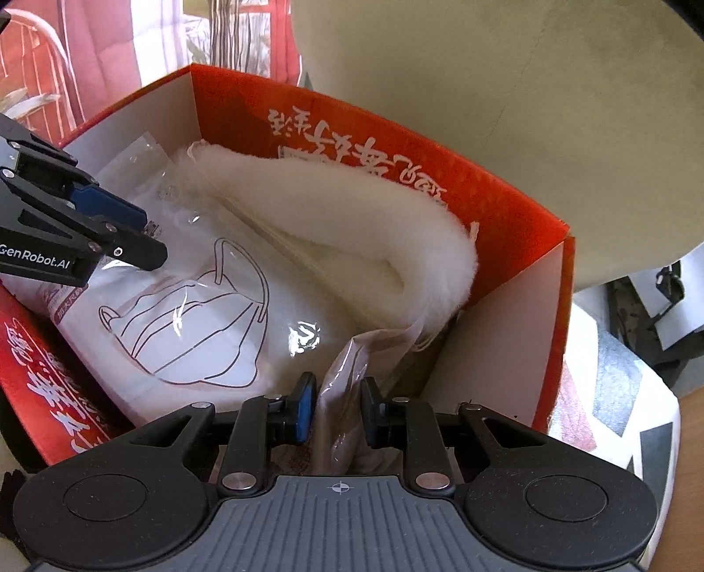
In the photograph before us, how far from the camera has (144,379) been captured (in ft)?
0.412

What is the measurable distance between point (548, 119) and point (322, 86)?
0.216 meters

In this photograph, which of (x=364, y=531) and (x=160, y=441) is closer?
(x=364, y=531)

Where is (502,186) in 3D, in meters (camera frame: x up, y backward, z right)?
(0.067, -0.157, 0.092)

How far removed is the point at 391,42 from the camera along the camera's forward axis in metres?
0.177

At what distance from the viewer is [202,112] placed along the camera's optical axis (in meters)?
0.227

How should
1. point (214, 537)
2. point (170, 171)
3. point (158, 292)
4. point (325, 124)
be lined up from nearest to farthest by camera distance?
point (214, 537) < point (158, 292) < point (325, 124) < point (170, 171)

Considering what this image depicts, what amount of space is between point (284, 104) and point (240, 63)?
0.487 meters

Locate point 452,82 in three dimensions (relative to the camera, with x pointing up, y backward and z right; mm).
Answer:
(157, -179, 81)

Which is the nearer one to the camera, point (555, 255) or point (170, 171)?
point (555, 255)

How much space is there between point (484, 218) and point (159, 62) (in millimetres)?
552

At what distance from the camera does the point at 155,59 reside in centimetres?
35.8

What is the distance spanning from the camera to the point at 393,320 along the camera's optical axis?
15.6 cm

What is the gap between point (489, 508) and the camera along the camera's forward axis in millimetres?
46

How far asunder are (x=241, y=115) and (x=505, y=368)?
24.4 cm

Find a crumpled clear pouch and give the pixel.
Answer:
(352, 374)

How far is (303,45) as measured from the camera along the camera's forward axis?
0.241 metres

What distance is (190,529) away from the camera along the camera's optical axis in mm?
41
